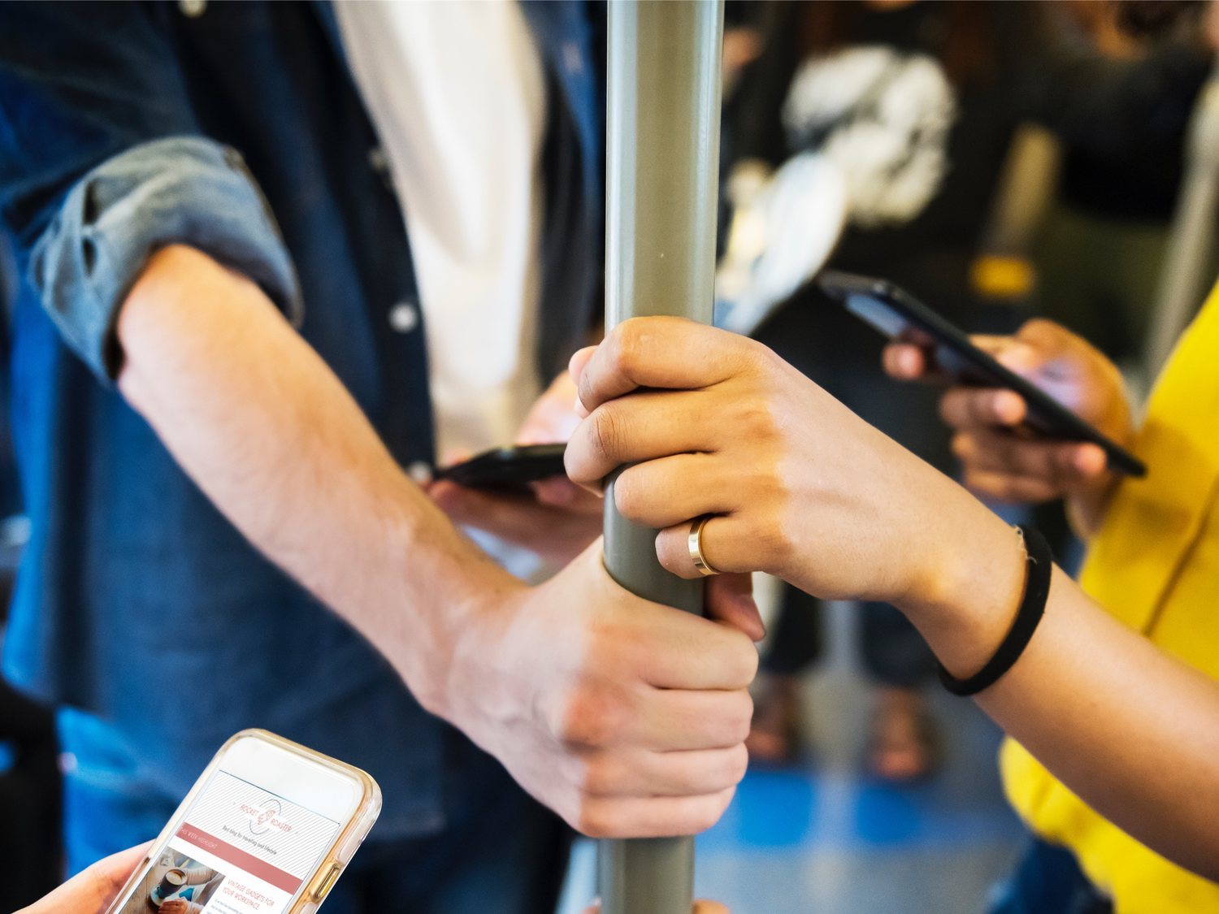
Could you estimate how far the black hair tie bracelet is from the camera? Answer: 0.490 m
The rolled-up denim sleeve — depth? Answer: 0.562 m
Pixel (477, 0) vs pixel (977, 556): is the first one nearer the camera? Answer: No
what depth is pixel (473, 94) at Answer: 0.675 m
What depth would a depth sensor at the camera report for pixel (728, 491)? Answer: 0.439 m
